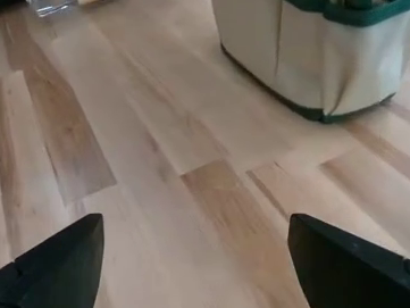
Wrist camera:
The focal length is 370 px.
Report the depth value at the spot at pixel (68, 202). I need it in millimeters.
Approximately 267 mm
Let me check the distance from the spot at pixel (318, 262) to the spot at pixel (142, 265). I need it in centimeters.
Approximately 15.7 cm
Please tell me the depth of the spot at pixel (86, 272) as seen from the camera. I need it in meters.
Approximately 0.085 m
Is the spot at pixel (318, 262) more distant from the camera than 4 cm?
Yes
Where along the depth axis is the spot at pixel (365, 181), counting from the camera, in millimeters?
Approximately 264 mm
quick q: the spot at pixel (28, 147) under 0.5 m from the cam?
Yes
